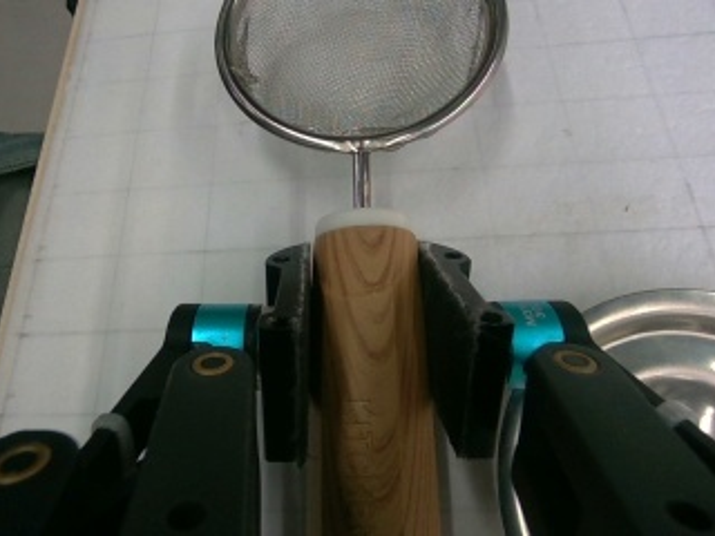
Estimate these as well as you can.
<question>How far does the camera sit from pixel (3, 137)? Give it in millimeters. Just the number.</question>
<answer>236</answer>
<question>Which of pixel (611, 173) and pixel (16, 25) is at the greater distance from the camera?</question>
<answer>pixel (16, 25)</answer>
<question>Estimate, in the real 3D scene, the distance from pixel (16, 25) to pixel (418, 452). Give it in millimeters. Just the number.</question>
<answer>1381</answer>
